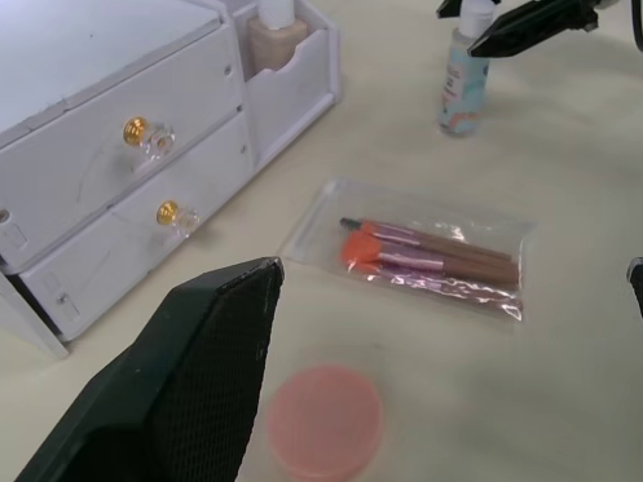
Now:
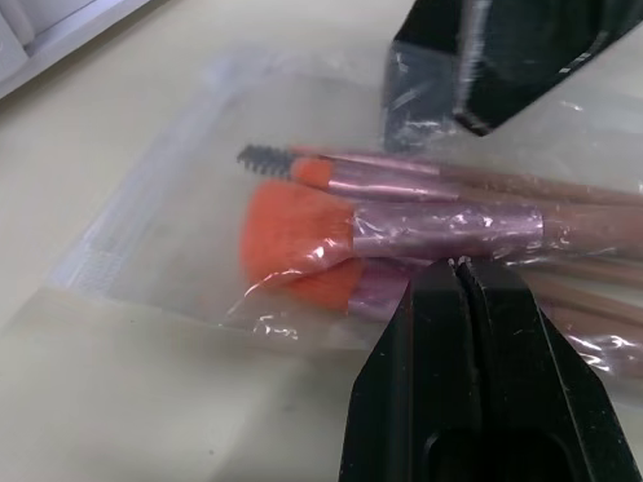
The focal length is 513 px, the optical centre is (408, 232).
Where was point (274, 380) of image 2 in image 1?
[350, 304]
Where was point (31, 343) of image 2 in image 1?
hidden
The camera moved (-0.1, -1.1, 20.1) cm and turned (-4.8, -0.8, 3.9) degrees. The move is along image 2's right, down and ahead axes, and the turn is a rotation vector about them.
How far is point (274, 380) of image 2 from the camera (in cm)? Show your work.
Match in image 1: (350, 304)
Lens distortion: small
Without the rotation = (350, 304) rotated by (4.8, 0.8, -3.9) degrees = (361, 264)
Parallax in y = 264 - 380 = -116 px
Pixels from centre = 264 - 232 = 32 px
Depth = (focal length × move down - pixels from centre × move ahead) / parallax = (513 × (-1.1) - 32 × 20.1) / (-116) = (-564.3 - 643.2) / (-116) = -1207.5 / (-116) = 10.4 cm
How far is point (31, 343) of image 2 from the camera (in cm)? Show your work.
Match in image 1: hidden, so can't triangulate
Depth by eye ≈ 11.0 cm
